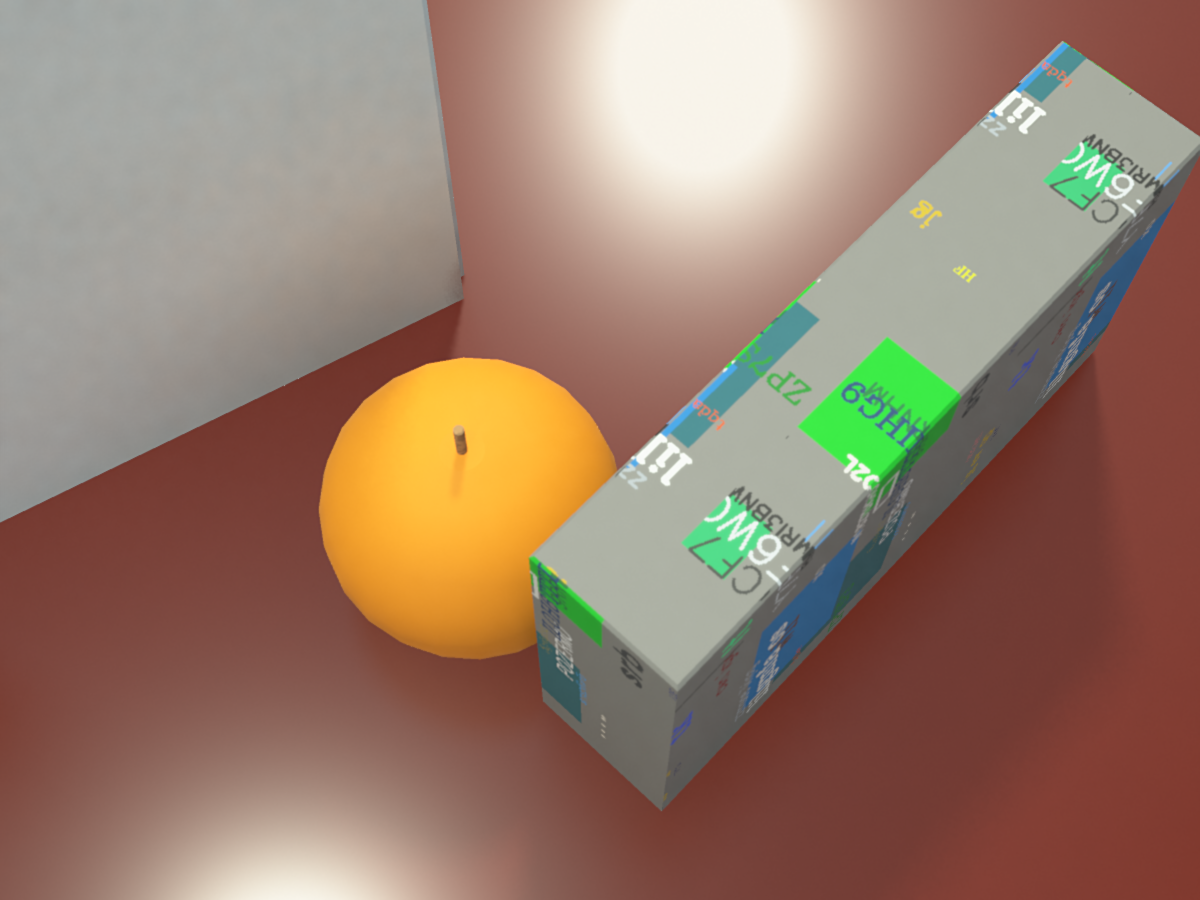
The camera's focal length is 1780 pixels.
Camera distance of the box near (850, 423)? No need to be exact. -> 356mm
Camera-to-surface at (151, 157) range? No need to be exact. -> 364mm
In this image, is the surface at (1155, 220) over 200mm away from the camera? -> yep
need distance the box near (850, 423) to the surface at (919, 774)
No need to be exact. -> 112mm
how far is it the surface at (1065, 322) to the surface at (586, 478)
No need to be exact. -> 113mm
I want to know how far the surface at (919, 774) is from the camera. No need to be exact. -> 426mm
